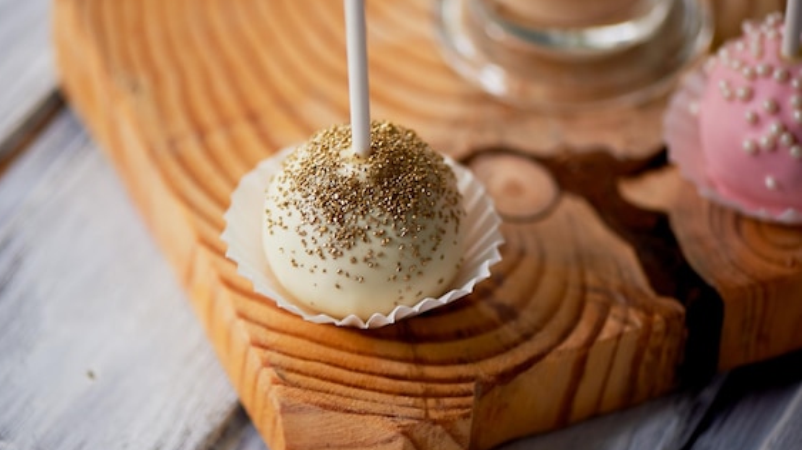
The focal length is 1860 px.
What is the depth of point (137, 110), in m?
0.444
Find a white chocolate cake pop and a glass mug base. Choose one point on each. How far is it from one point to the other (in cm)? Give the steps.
White chocolate cake pop: at (363, 222), depth ≈ 37.5 cm
Glass mug base: at (574, 50), depth ≈ 46.1 cm
Offset in the image plane ≈ 6.8 cm
Depth offset = 46.1 − 37.5 = 8.6 cm
Total distance = √(offset in the image plane² + depth offset²) = √(6.8² + 8.6²) = 11.0 cm
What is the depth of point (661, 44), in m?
0.462
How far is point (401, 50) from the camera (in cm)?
46.5
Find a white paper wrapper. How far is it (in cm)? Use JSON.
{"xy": [269, 288], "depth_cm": 38.8}
